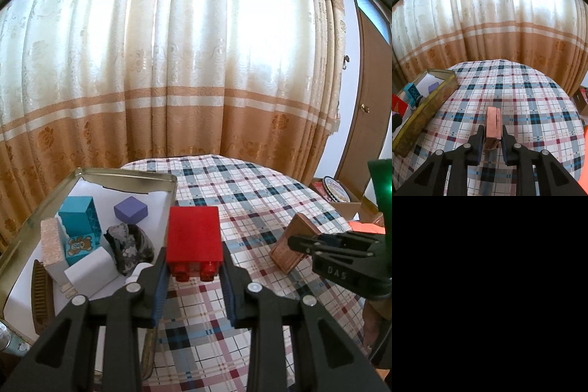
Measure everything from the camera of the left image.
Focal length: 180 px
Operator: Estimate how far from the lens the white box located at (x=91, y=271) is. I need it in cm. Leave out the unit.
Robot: 15.2
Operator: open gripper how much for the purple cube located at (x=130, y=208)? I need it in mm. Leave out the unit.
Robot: 46
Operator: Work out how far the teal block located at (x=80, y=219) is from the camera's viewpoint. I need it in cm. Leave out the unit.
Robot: 18.4
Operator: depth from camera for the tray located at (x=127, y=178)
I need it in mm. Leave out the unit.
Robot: 308
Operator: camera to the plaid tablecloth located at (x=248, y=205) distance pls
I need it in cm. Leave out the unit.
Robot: 33.1
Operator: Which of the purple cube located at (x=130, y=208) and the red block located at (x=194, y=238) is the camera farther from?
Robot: purple cube
